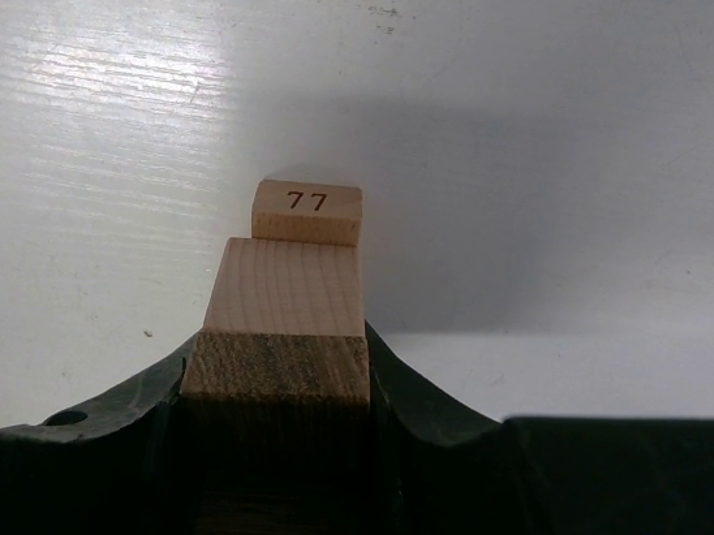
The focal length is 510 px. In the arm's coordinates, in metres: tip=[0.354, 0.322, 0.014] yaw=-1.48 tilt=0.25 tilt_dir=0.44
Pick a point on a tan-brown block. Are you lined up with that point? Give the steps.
Tan-brown block: pixel (292, 211)
Spot straight below the gripper: (289, 322)
Offset right in the picture ≈ 0.003 m
Offset up in the picture ≈ 0.046 m
Picture right, in the arm's axes = (cos(yaw), sin(yaw)) = (cos(-1.48), sin(-1.48)) = (0.091, -0.996)
Picture up, in the arm's axes = (-sin(yaw), cos(yaw)) = (0.996, 0.091)
Move = offset right × picture right + offset up × picture up = 0.003 × (0.091, -0.996) + 0.046 × (0.996, 0.091) = (0.046, 0.001) m
Goal = tip + move = (0.354, 0.322) + (0.046, 0.001) = (0.400, 0.323) m
Length of the move = √(0.046² + 0.001²) = 0.046 m
Lined up (within 0.02 m)? 0.046 ≥ 0.02, so no
